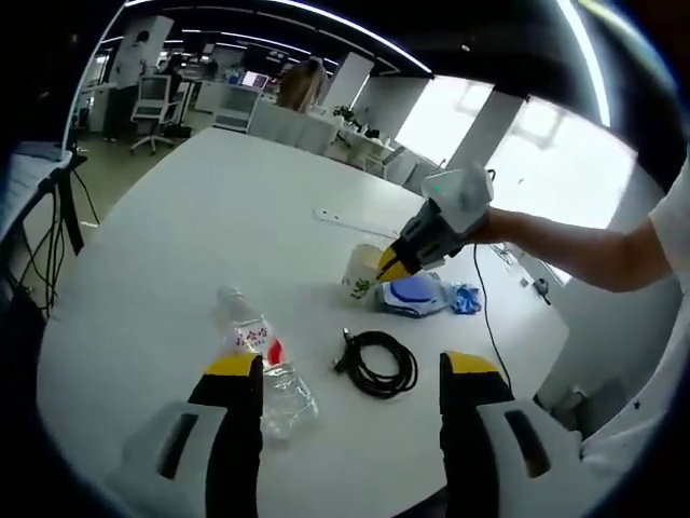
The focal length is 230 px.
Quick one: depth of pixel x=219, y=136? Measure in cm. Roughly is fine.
69 centimeters

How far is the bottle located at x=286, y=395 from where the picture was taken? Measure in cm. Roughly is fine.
17 centimeters

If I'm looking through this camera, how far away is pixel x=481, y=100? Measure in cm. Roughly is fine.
252 centimeters

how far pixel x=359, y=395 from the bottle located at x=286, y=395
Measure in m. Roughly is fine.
0.11 meters

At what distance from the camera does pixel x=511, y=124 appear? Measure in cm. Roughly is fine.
206 centimeters

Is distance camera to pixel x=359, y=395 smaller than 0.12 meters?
No

